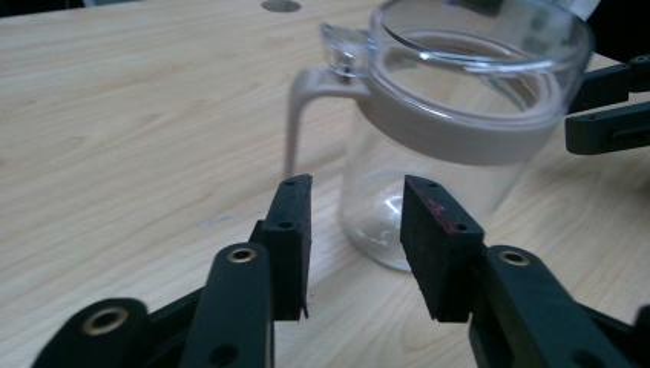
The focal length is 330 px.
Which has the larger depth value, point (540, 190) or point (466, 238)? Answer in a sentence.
When point (540, 190) and point (466, 238) are compared by camera distance, the farther is point (540, 190).
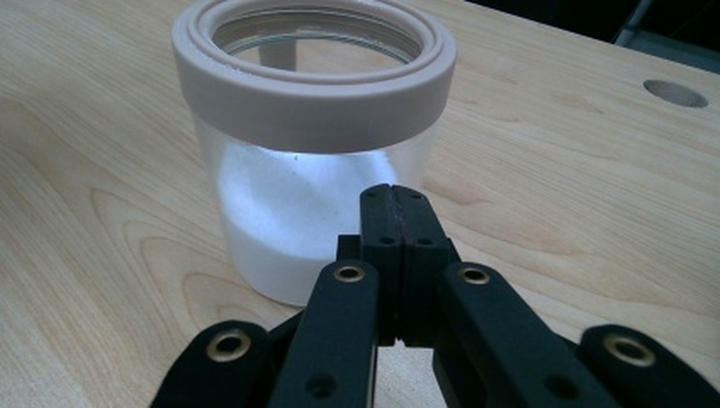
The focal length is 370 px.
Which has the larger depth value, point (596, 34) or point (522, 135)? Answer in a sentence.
When point (596, 34) and point (522, 135) are compared by camera distance, the farther is point (596, 34).
